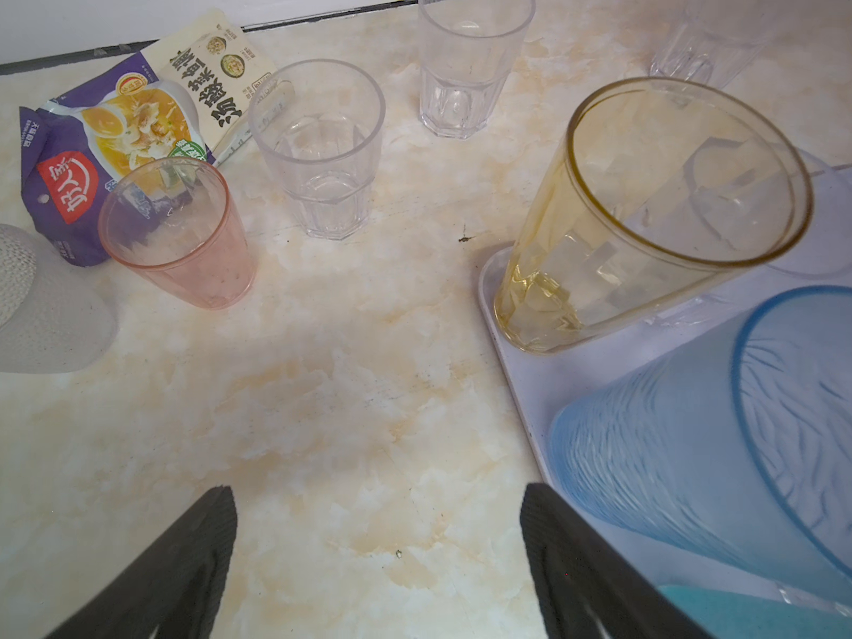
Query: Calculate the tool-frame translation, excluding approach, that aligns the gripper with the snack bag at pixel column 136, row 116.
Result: left 21.3 centimeters and up 8.4 centimeters
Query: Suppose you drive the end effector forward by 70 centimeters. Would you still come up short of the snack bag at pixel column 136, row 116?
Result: no
